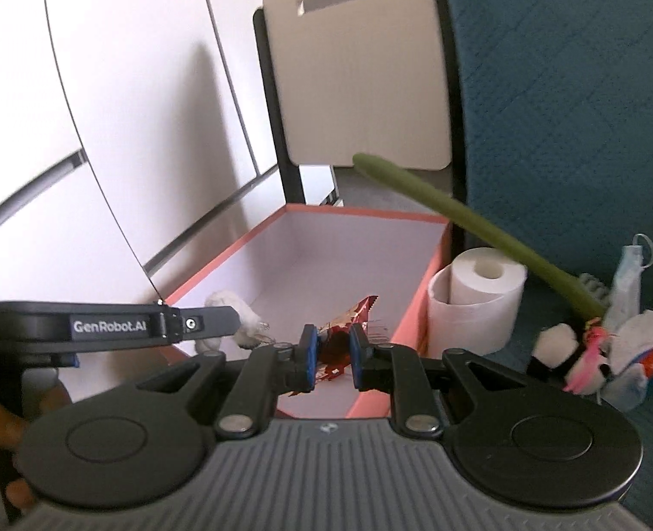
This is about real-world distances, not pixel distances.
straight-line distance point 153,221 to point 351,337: 52.3cm
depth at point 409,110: 40.5cm
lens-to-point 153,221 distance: 51.5cm
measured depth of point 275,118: 53.6cm
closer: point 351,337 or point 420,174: point 351,337
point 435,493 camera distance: 3.8cm
